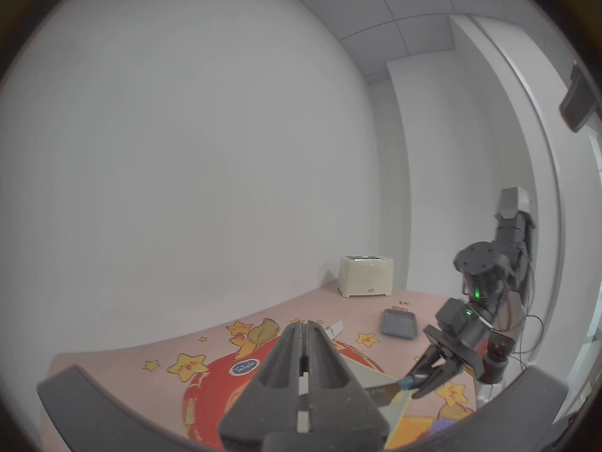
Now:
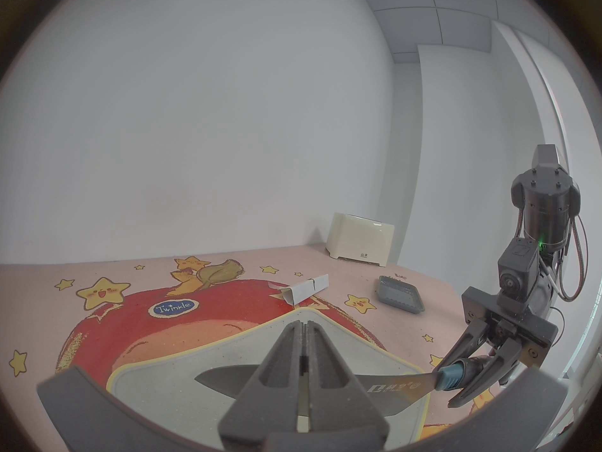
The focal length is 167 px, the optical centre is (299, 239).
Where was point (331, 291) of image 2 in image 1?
[345, 333]
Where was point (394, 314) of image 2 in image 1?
[394, 343]
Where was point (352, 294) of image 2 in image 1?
[361, 332]
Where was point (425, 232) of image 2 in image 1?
[429, 245]
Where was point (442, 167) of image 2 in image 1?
[433, 181]
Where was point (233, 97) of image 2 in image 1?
[244, 190]
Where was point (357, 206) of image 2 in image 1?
[361, 236]
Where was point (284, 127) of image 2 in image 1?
[287, 199]
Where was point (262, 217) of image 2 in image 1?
[283, 277]
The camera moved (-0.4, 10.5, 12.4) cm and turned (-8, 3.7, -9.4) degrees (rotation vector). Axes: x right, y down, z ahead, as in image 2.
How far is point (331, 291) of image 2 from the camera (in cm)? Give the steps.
Match in image 1: (345, 333)
Lens distortion: too large to triangulate
Depth by eye ≈ 32.7 cm
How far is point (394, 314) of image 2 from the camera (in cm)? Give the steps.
Match in image 1: (394, 343)
Lens distortion: too large to triangulate
Depth by eye ≈ 26.9 cm
